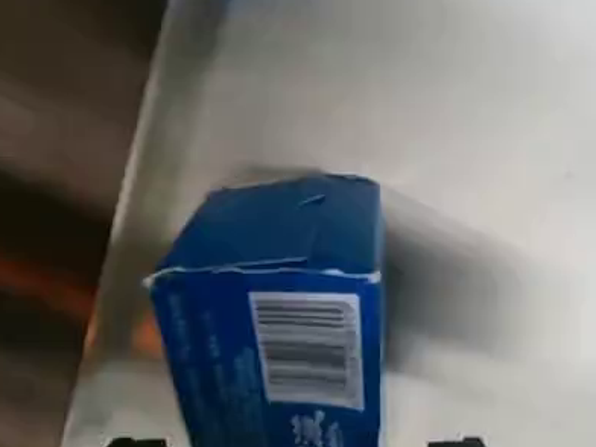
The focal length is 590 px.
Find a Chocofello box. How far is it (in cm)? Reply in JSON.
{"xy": [265, 291], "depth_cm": 13.5}
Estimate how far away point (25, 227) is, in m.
0.21
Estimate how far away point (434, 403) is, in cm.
22.1
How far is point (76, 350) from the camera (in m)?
0.23
